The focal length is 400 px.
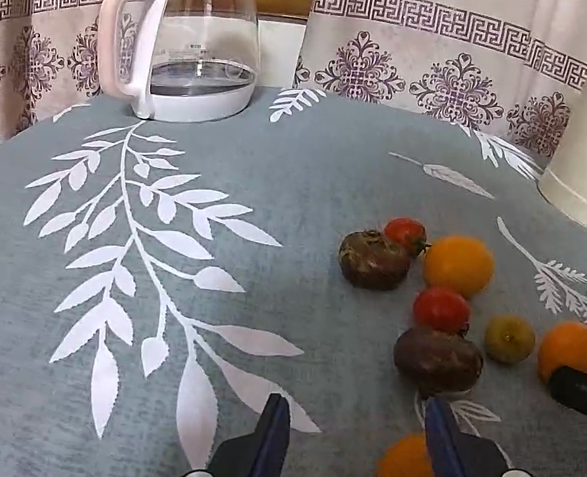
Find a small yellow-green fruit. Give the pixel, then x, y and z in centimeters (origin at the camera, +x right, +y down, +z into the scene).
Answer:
(509, 339), at (11.1, 5.0, 18.1)

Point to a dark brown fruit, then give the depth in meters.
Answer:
(437, 361), 0.153 meters

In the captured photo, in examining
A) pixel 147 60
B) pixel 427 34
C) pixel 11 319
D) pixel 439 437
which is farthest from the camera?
pixel 427 34

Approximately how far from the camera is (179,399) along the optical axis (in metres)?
0.151

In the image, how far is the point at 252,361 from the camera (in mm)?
173

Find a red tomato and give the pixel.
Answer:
[442,310]

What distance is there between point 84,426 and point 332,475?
0.101m

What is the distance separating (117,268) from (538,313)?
0.857ft

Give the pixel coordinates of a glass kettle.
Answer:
(204, 39)

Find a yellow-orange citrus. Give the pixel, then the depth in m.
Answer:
[458,266], 0.216 m

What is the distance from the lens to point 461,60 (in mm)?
537

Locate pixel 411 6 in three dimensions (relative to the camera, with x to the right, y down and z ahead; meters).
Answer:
(0.158, -0.356, 0.515)

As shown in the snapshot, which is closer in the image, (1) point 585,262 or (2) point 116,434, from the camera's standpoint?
(2) point 116,434

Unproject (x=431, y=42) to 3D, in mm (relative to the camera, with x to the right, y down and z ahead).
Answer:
(195, -306, 539)

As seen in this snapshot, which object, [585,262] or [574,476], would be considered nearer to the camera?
[574,476]

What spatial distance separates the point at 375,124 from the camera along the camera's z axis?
465mm

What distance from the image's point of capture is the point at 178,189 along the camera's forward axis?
288 millimetres

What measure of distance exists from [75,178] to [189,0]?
22.0 centimetres

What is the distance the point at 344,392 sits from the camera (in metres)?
0.166

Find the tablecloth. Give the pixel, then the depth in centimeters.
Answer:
(31, 466), 11.3 centimeters

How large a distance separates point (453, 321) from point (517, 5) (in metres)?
0.536

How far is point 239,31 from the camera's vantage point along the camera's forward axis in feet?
1.350

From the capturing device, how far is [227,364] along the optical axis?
6.69 inches
